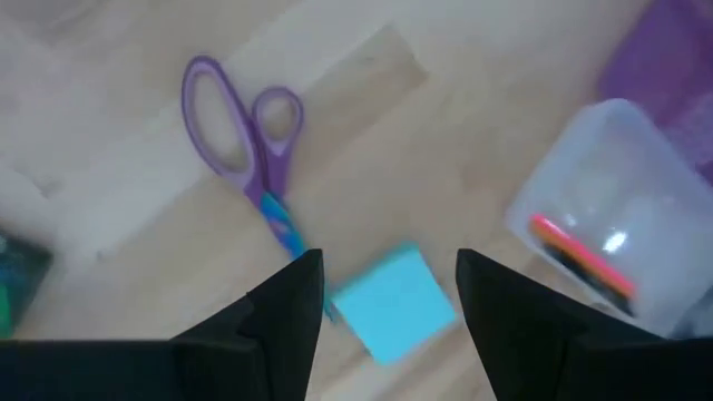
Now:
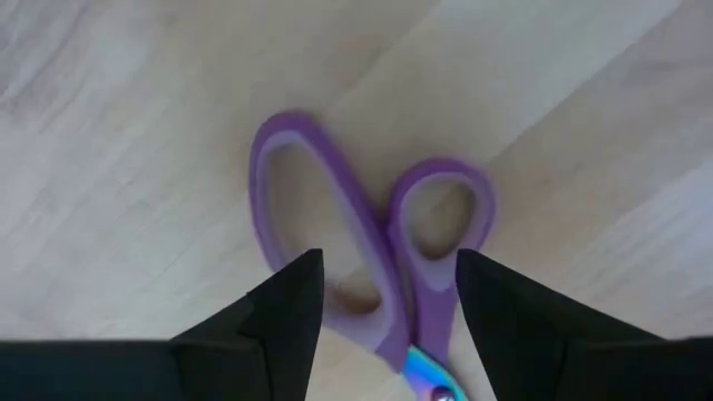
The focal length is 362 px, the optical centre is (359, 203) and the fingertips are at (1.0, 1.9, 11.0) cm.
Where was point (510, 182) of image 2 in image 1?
[313, 104]
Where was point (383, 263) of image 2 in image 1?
[250, 141]
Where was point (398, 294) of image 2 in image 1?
[257, 157]
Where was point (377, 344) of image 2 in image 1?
[243, 186]
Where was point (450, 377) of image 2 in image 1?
[289, 215]
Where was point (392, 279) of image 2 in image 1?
[254, 149]
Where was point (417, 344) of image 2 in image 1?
[268, 190]
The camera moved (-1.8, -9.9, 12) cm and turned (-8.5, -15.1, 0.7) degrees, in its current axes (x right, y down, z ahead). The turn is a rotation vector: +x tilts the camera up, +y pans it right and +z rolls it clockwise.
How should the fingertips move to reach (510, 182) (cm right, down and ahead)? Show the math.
Match in image 1: (313, 104)
Lens distortion: small
Without the rotation = (313, 104) rotated by (8.5, 15.1, -0.7) degrees = (408, 43)
Shift in y = 43 - 182 = -139 px
Pixels from centre = 43 - 203 = -160 px
Depth = (focal length * move down - pixels from centre * move ahead) / shift = (362 * (-9.9) - (-160) * 12) / (-139) = (-3583.8 - (-1920)) / (-139) = -1663.8 / (-139) = 12.0 cm
Right of the camera = (x - centre x) * depth / focal length = (510 - 359) * 12.0 / 362 = 5.0 cm
Down from the camera = (y - centre y) * depth / focal length = (182 - 203) * 12.0 / 362 = -0.7 cm
From the fingertips = (right, down, depth) - fingertips = (5.0, -0.7, 12.0) - (1.0, 1.9, 11.0) = (4.0, -2.6, 1.0) cm
Between the fingers? no
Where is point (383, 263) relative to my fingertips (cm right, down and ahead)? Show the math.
Match in image 1: (250, 141)
Lens distortion: small
Without the rotation = (250, 141) rotated by (8.5, 15.1, -0.7) degrees = (346, 88)
Shift in y = 88 - 263 = -175 px
Pixels from centre = 88 - 203 = -115 px
Depth = (focal length * move down - pixels from centre * move ahead) / shift = (362 * (-9.9) - (-115) * 12) / (-175) = (-3583.8 - (-1380)) / (-175) = -2203.8 / (-175) = 12.6 cm
Right of the camera = (x - centre x) * depth / focal length = (383 - 359) * 12.6 / 362 = 0.8 cm
Down from the camera = (y - centre y) * depth / focal length = (263 - 203) * 12.6 / 362 = 2.1 cm
From the fingertips = (right, down, depth) - fingertips = (0.8, 2.1, 12.6) - (1.0, 1.9, 11.0) = (-0.2, 0.2, 1.6) cm
Between the fingers? maybe
